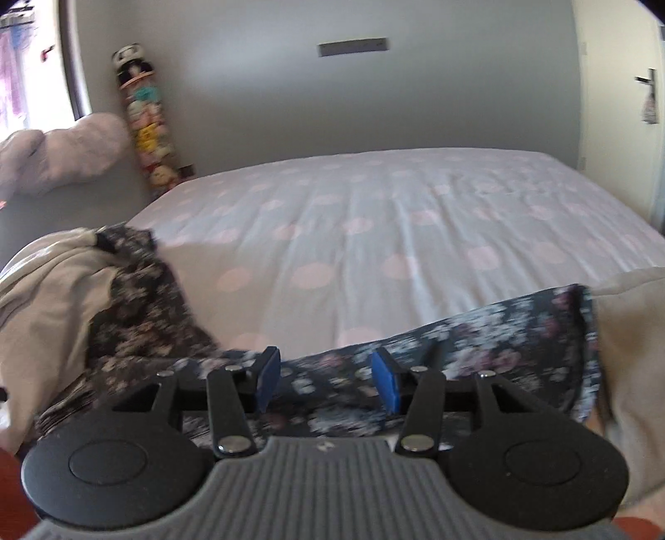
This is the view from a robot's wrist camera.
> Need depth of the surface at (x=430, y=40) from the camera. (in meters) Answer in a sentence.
The surface at (x=430, y=40) has a depth from the camera of 1.406m.
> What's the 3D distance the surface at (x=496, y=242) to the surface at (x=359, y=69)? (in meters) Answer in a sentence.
Measured in 3D, the distance from the surface at (x=496, y=242) to the surface at (x=359, y=69) is 1.615m.
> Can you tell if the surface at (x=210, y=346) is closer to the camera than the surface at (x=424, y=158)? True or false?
True.
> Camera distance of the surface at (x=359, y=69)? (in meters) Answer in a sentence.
The depth of the surface at (x=359, y=69) is 1.590m.
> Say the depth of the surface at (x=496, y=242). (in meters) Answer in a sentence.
From the viewpoint of this photo, the surface at (x=496, y=242) is 0.544m away.
